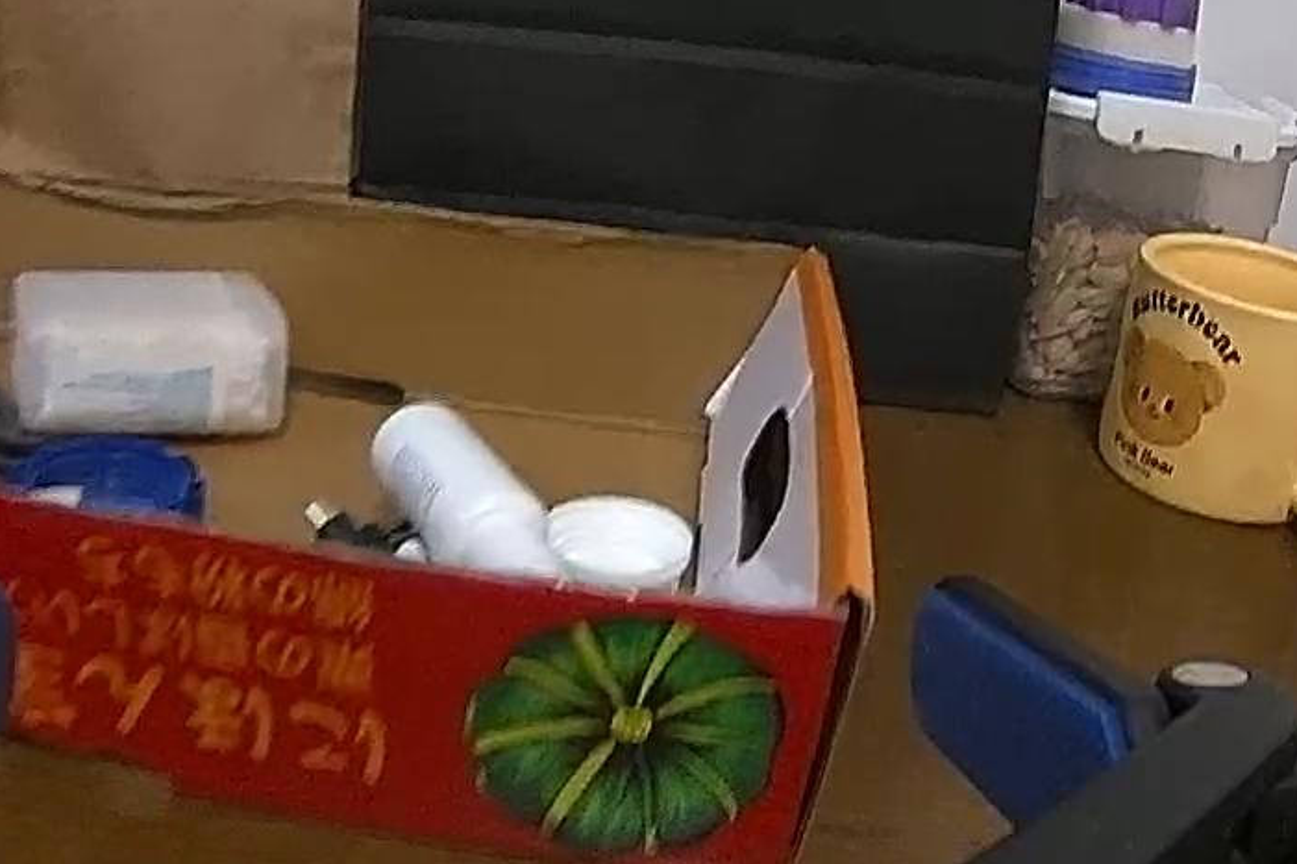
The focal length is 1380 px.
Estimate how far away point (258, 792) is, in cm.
27.7
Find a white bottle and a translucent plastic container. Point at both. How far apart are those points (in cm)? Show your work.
White bottle: at (457, 491), depth ≈ 34.1 cm
Translucent plastic container: at (148, 348), depth ≈ 42.9 cm
Offset across the image ≈ 10.3 cm
Depth offset = 42.9 - 34.1 = 8.8 cm
Straight-line distance = sqrt(offset across the image^2 + depth offset^2) = sqrt(10.3^2 + 8.8^2) = 13.5 cm
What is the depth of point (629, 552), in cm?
36.5
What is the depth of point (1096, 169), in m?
0.490
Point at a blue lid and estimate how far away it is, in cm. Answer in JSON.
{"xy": [104, 469], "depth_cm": 38.0}
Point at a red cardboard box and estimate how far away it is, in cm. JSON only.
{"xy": [167, 646], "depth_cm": 26.6}
